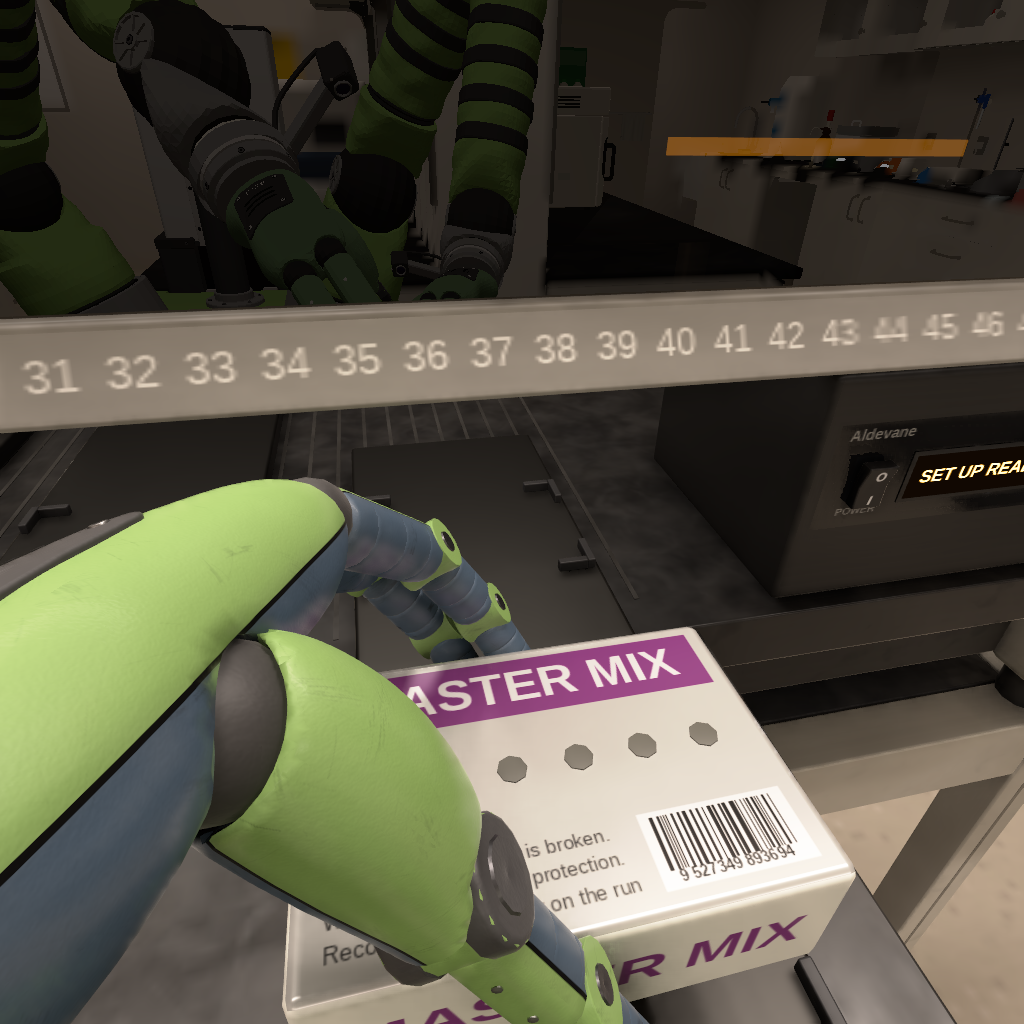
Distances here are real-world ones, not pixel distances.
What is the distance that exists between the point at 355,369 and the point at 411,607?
3.64 inches

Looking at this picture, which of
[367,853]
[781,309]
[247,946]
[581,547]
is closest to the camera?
[367,853]

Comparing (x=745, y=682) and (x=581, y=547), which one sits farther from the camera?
(x=745, y=682)

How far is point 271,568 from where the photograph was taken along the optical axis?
0.090 m

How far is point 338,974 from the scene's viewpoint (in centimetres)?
12.5

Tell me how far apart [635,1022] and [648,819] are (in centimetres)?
3.9

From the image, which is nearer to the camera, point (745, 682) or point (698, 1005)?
point (698, 1005)

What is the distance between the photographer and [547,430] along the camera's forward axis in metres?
0.591

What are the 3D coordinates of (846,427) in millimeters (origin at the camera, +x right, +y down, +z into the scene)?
(174, -44, 333)

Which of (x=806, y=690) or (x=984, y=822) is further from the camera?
(x=984, y=822)

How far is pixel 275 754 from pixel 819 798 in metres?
0.563

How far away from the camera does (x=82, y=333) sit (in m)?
0.216

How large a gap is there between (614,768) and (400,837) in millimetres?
96

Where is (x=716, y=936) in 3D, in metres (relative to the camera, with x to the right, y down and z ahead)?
(0.046, 0.096, 0.145)

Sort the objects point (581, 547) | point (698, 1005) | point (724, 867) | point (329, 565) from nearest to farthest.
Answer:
point (329, 565), point (724, 867), point (698, 1005), point (581, 547)

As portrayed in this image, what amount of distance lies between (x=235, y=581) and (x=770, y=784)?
5.65 inches

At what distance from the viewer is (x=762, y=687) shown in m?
0.506

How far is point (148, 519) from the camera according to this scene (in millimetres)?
89

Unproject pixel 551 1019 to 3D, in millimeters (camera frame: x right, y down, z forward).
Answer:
(7, 91, 114)

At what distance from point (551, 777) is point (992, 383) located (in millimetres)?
330

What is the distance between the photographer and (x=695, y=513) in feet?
1.564

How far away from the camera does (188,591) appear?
7.5 centimetres

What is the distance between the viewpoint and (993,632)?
535 millimetres
